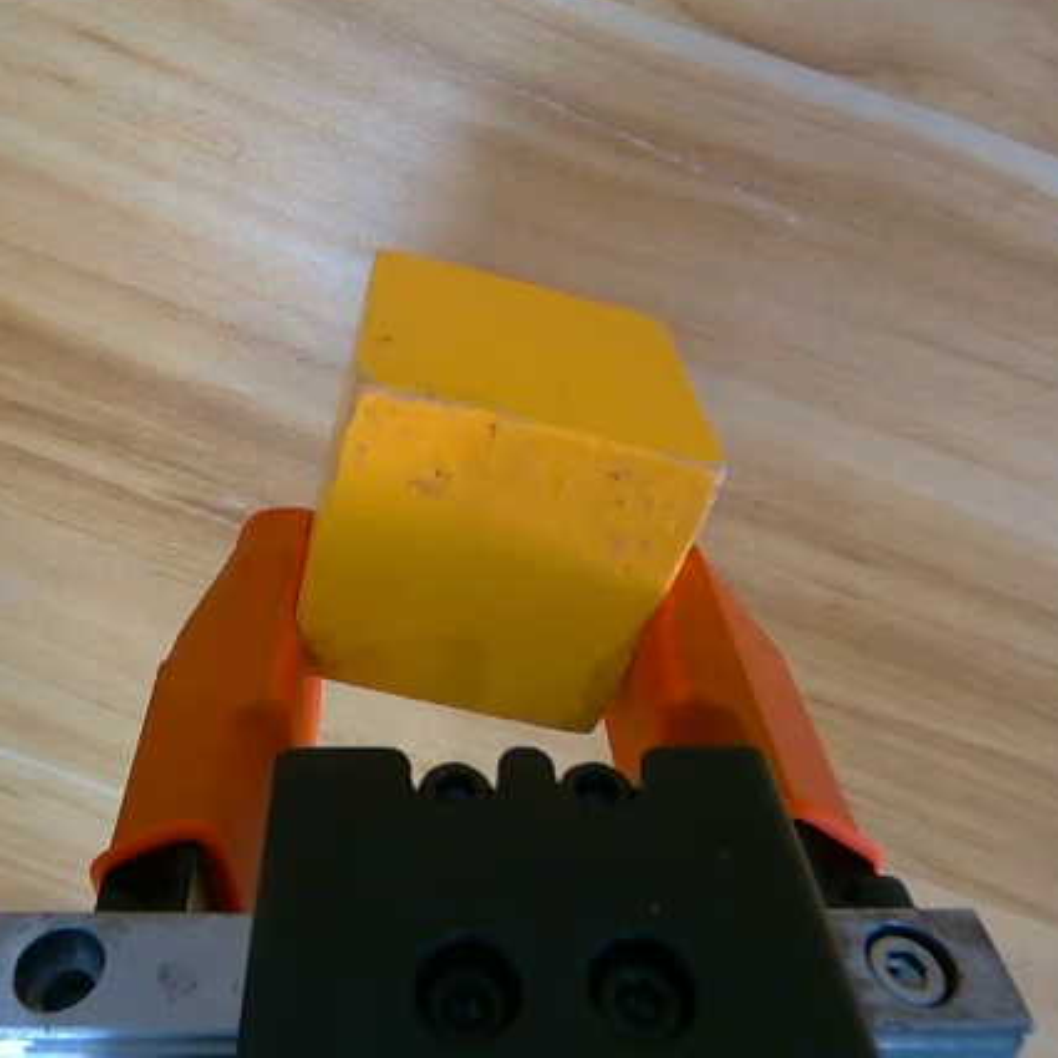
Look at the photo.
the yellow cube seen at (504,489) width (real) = 4.2 cm
